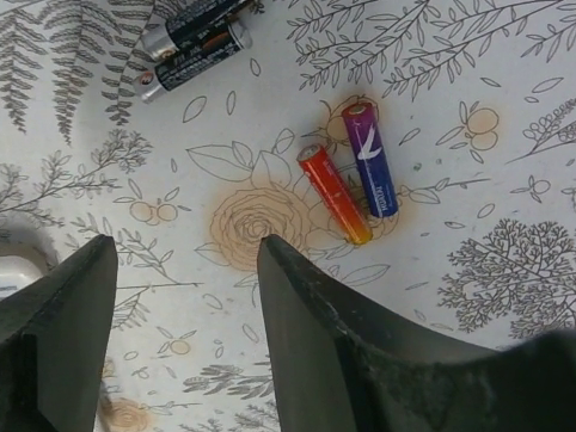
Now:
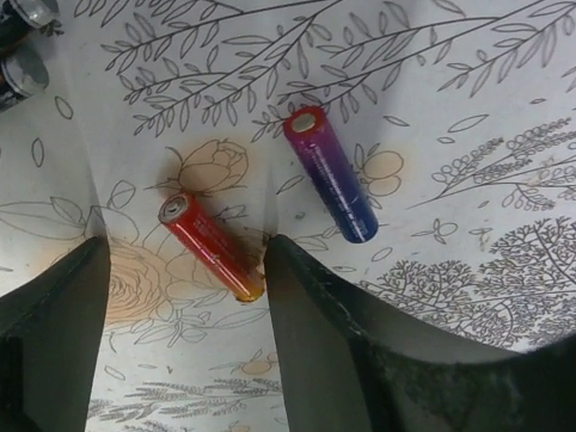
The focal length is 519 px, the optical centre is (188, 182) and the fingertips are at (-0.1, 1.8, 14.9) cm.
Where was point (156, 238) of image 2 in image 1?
[303, 183]
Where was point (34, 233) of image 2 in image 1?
[214, 174]
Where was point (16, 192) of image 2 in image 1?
[209, 136]
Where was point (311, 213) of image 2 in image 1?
[426, 164]
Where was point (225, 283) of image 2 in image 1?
[346, 233]
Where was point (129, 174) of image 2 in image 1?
[291, 123]
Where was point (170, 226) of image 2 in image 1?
[308, 174]
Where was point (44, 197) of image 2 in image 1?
[228, 141]
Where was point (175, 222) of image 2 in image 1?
[311, 171]
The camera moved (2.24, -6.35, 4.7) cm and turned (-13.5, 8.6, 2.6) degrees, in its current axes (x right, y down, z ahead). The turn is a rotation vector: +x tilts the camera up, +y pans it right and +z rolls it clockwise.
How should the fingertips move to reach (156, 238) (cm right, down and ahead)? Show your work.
Same point in image 1: (303, 183)
Lens distortion: small
Without the rotation = (303, 183) rotated by (13.5, -8.6, -2.6) degrees = (222, 56)
Disparity in y = 56 - 238 = -182 px
Pixels from centre = 56 - 182 = -126 px
Depth = (focal length × move down - pixels from centre × move ahead) / disparity = (519 × (-6.35) - (-126) × 4.7) / (-182) = (-3295.65 - (-592.2)) / (-182) = -2703.45 / (-182) = 14.9 cm
Right of the camera = (x - centre x) × depth / focal length = (156 - 188) × 14.9 / 519 = -0.9 cm
Down from the camera = (y - centre y) × depth / focal length = (238 - 182) × 14.9 / 519 = 1.6 cm
From the fingertips = (right, down, depth) - fingertips = (-0.9, 1.6, 14.9) - (-0.1, 1.8, 14.9) = (-0.8, -0.2, 0.0) cm
Between the fingers? yes
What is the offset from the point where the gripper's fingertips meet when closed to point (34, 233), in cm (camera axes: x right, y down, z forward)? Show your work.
Same point in image 1: (214, 174)
Lens distortion: small
Without the rotation = (214, 174) rotated by (13.5, -8.6, -2.6) degrees = (132, 49)
Disparity in y = 49 - 233 = -184 px
Pixels from centre = 49 - 182 = -133 px
Depth = (focal length × move down - pixels from centre × move ahead) / disparity = (519 × (-6.35) - (-133) × 4.7) / (-184) = (-3295.65 - (-625.1)) / (-184) = -2670.55 / (-184) = 14.5 cm
Right of the camera = (x - centre x) × depth / focal length = (34 - 188) × 14.5 / 519 = -4.3 cm
Down from the camera = (y - centre y) × depth / focal length = (233 - 182) × 14.5 / 519 = 1.4 cm
From the fingertips = (right, down, depth) - fingertips = (-4.3, 1.4, 14.5) - (-0.1, 1.8, 14.9) = (-4.2, -0.4, -0.4) cm
Between the fingers? maybe
